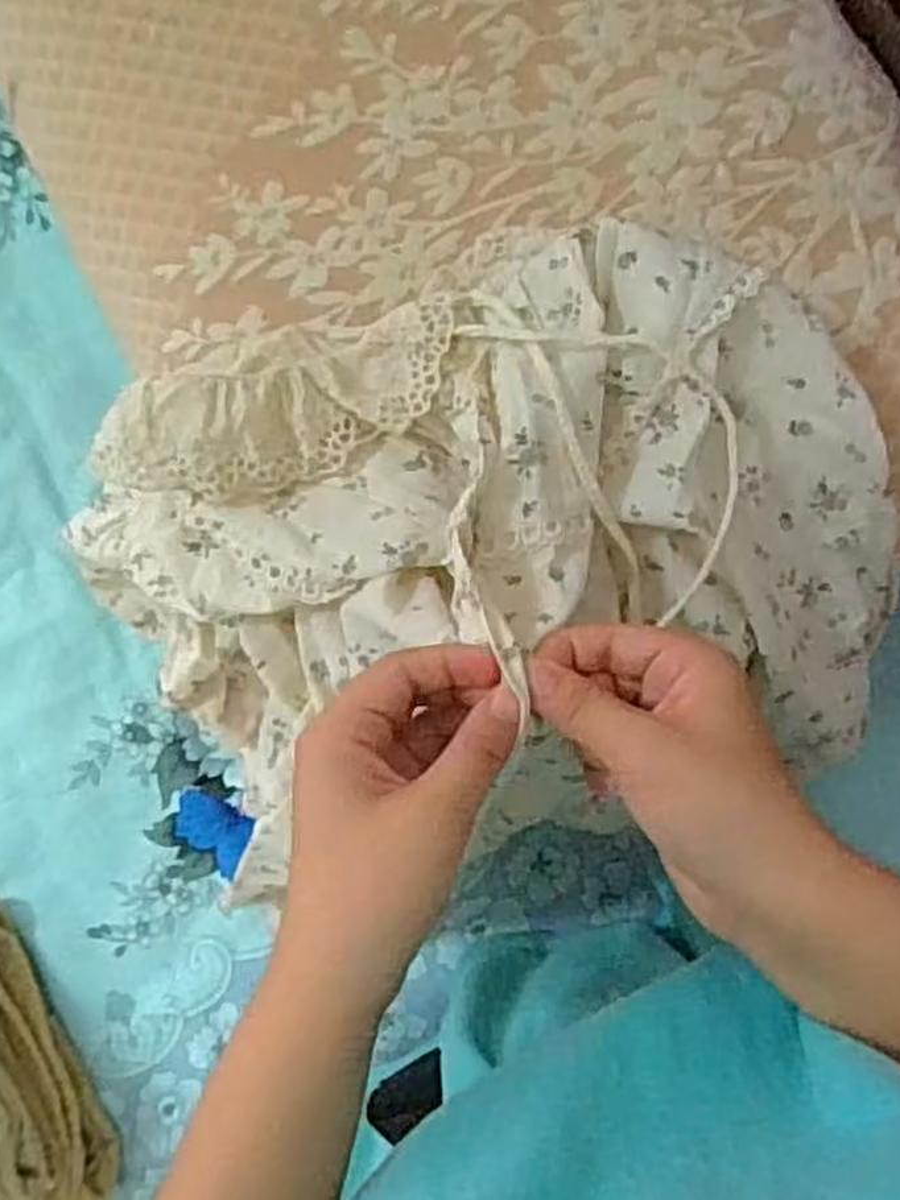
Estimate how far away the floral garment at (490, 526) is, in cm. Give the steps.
Opposite edges: (101, 603), (854, 378)
Physical span ≈ 33.7 cm
Span in pixels = √((854 − 101)² + (603 − 378)²) = 786 px
Focal length ≈ 1020 px
Distance from the camera = focal length × physical span ÷ span in pixels = 1020 × 33.7 ÷ 786 = 43.7 cm
